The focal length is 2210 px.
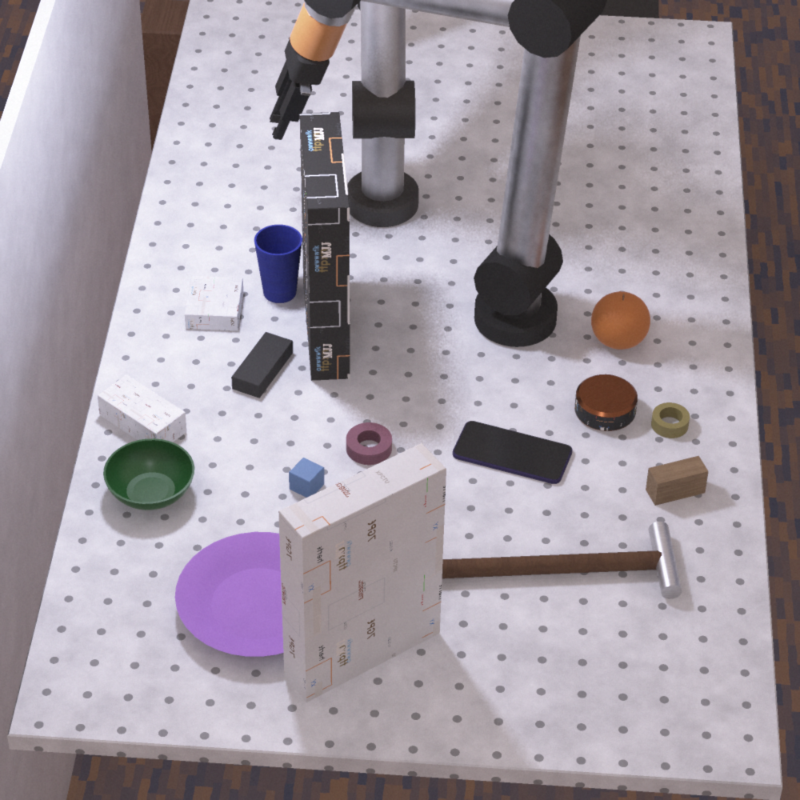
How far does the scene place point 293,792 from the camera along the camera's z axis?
358.5 centimetres

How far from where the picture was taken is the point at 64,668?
8.909ft

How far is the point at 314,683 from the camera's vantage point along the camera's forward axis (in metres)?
2.67

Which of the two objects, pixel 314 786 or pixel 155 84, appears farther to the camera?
pixel 155 84

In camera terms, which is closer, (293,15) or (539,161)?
(539,161)

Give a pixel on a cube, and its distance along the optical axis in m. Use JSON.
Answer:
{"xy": [306, 478], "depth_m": 2.908}

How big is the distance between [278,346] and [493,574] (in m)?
0.51

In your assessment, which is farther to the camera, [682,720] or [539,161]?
[539,161]

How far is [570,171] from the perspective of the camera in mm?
3441

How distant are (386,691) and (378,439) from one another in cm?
42.7

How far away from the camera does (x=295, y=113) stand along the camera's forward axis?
313.8 centimetres

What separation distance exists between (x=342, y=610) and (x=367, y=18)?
978mm

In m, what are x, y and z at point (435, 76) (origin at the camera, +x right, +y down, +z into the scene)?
(0.058, -0.530, 3.618)

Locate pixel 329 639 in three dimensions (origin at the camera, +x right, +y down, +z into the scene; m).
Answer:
(-0.084, 0.285, 2.629)

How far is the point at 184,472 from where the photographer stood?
293.3 centimetres

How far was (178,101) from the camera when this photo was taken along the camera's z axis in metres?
3.56

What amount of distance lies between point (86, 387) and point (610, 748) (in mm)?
1247

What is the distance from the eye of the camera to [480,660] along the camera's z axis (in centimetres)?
273.4

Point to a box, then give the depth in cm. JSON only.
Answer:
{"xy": [326, 245], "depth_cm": 292.2}
